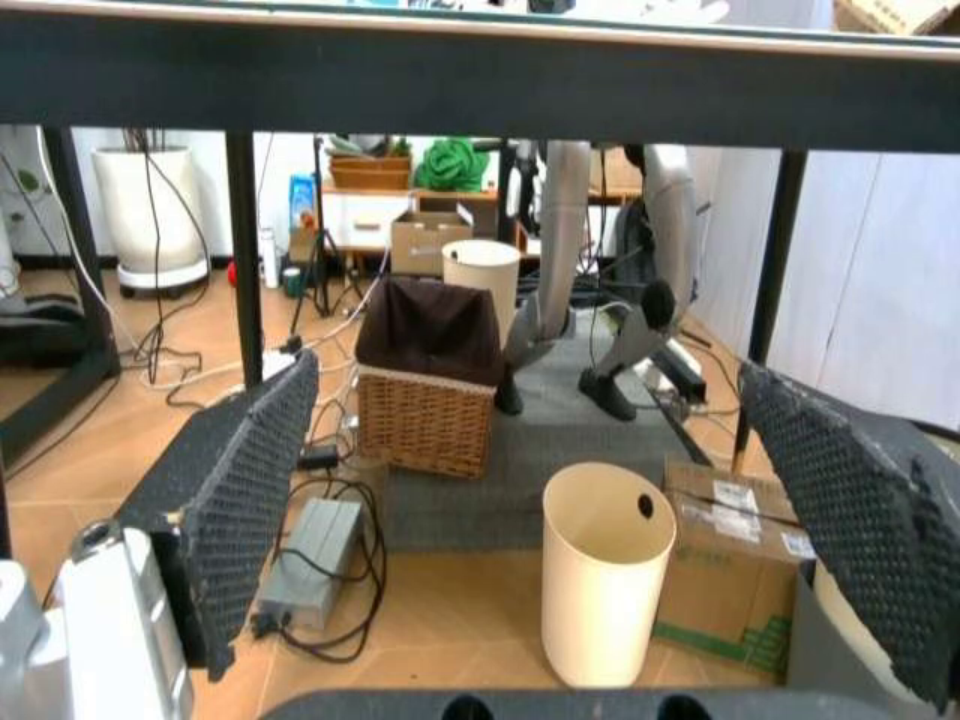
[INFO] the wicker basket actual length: 29.6cm.
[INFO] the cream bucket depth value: 74.5cm.
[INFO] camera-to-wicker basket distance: 105.6cm.
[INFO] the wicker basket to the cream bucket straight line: 47.7cm.
